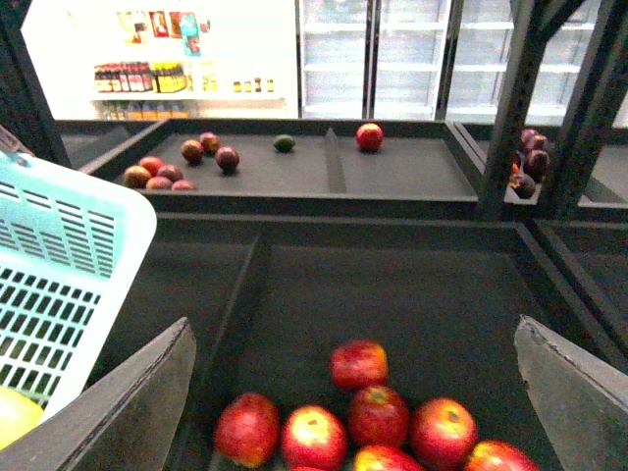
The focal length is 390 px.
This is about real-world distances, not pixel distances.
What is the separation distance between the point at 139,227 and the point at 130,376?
327mm

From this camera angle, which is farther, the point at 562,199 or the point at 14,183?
the point at 562,199

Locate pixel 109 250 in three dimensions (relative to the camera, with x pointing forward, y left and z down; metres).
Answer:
(0.429, 0.226, 0.012)

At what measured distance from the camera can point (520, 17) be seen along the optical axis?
0.687 m

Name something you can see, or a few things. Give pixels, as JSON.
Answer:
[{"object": "dark green oval fruit", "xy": [283, 142]}]

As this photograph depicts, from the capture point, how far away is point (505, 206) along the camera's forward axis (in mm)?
880

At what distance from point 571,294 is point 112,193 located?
2.438 feet

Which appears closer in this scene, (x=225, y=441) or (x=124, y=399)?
(x=124, y=399)

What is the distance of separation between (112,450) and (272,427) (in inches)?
18.64

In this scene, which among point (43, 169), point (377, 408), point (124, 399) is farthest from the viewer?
point (377, 408)

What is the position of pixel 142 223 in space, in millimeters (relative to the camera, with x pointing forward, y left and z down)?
(371, 163, -16)

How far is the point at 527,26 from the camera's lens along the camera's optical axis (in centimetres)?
67.6

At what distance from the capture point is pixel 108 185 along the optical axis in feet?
1.222

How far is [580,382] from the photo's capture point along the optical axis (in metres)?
0.077

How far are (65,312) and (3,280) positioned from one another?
7.6 centimetres

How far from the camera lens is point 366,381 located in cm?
55.5

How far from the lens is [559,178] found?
83.5 centimetres

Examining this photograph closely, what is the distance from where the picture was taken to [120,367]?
0.077 meters
